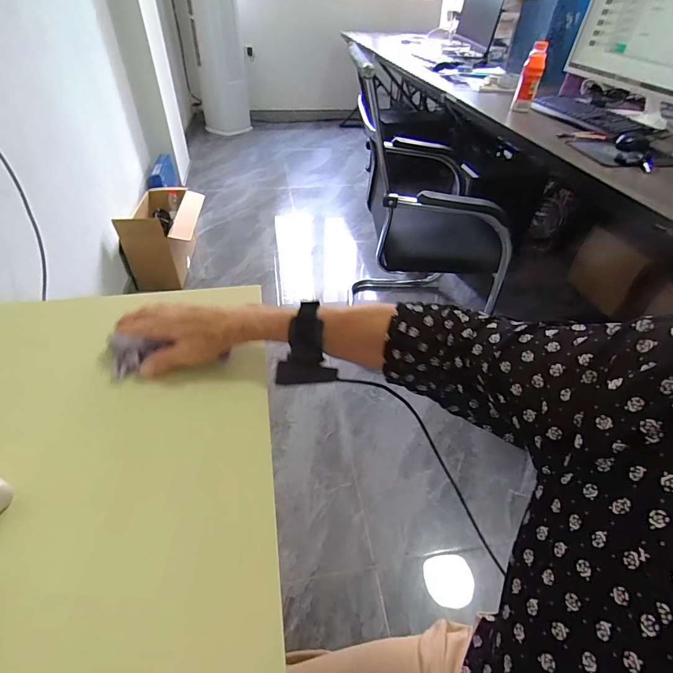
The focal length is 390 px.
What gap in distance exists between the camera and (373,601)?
3.057 ft

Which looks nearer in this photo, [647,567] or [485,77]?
[647,567]

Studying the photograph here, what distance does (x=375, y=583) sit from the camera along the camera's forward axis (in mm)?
958

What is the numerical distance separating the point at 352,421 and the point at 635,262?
1.417 m

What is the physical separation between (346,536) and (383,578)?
13.3 cm

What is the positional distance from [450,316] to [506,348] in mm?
79

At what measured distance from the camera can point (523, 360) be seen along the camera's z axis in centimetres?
30.5

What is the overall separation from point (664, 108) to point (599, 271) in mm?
681

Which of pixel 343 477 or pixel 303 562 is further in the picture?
pixel 343 477

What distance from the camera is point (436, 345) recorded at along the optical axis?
38.2 cm

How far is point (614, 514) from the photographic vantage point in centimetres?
21.9

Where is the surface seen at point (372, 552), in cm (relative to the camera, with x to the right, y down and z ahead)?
(9.2, 55.7, 100.3)

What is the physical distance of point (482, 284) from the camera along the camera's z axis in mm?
1821

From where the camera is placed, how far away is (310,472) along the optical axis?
1.163m

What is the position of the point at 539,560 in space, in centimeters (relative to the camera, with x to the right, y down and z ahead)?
(13.3, 14.6, 25.5)

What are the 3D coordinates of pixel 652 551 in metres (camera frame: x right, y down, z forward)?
(0.157, 0.107, 0.194)

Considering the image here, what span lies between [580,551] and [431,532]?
918 millimetres

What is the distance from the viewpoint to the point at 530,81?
4.411 ft

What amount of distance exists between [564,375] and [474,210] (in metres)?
0.908

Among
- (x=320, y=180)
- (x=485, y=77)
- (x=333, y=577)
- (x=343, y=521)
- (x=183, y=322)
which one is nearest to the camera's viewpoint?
(x=183, y=322)

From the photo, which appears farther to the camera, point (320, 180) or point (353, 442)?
point (320, 180)

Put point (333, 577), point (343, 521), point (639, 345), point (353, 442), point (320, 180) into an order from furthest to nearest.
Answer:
point (320, 180), point (353, 442), point (343, 521), point (333, 577), point (639, 345)

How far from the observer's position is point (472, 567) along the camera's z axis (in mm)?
1007
